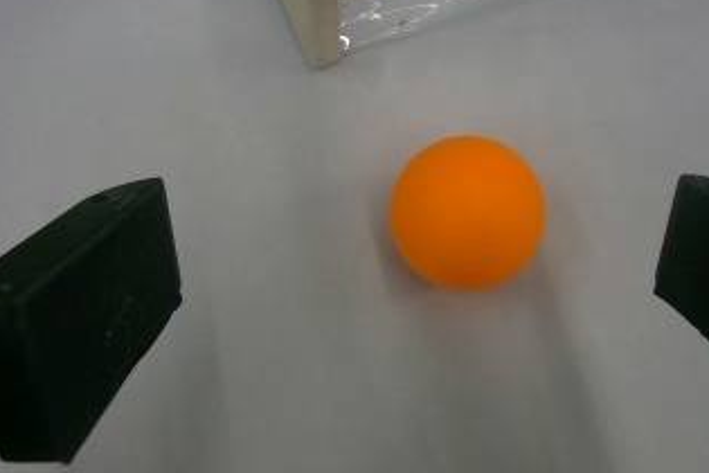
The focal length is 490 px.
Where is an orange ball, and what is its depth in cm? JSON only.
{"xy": [467, 208], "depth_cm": 11.6}
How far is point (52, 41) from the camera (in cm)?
18.1
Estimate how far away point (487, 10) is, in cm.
17.3
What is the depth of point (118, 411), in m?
0.14
